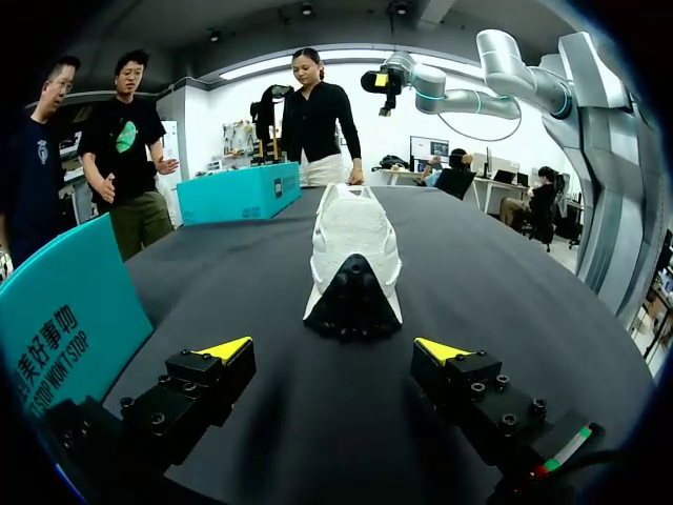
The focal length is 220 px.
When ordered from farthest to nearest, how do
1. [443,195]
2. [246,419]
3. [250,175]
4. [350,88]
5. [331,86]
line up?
[350,88] > [331,86] > [443,195] > [250,175] > [246,419]

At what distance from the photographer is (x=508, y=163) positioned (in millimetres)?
2502

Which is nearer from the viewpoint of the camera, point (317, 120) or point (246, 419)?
point (246, 419)

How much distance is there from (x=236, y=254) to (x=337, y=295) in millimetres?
267

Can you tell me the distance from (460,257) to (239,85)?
4.09 metres

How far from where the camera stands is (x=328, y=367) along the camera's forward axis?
15.9cm

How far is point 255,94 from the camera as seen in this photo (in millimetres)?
2691

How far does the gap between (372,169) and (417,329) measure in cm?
298.8

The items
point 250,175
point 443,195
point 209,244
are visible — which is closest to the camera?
point 209,244

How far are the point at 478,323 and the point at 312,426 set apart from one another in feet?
0.59

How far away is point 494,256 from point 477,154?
3.27 metres

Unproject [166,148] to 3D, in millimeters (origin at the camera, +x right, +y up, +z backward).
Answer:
(-2447, 1584, -2247)

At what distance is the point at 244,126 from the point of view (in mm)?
2892

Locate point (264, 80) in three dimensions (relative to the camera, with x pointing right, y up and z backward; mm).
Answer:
(-1131, 2847, -2593)

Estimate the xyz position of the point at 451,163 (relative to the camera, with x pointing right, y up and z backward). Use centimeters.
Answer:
(115.9, 93.4, -184.6)

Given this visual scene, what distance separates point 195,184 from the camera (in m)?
0.51

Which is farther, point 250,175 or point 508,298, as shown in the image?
point 250,175

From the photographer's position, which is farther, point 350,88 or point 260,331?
point 350,88

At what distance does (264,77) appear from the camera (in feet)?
8.42

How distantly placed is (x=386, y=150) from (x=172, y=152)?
10.476 ft

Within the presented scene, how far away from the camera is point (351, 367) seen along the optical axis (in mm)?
158

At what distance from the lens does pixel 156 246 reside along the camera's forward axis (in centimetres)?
43.4

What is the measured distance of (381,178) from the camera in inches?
116.03
